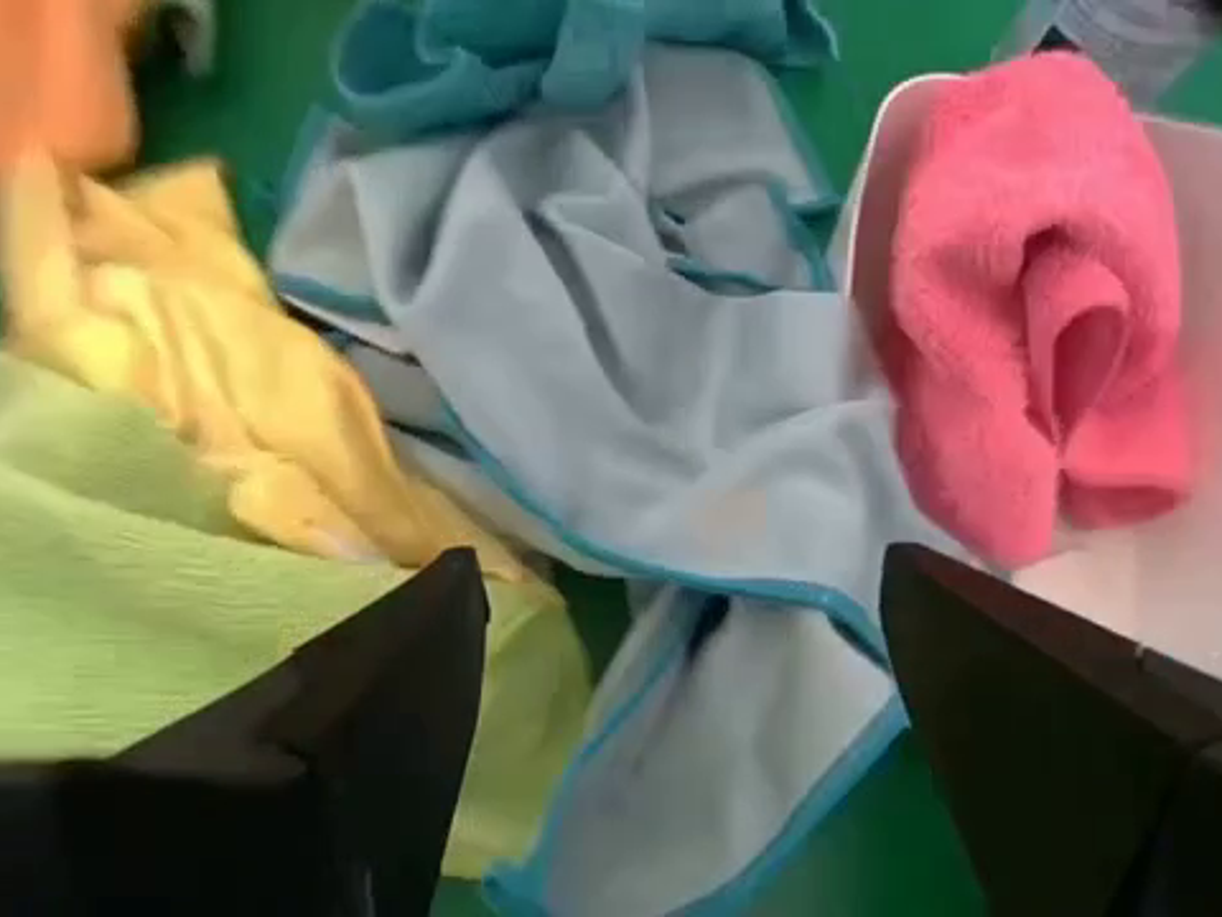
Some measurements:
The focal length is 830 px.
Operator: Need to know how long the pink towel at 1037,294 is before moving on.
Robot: ~5.9 in
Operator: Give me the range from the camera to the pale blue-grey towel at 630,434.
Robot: ~10.8 in
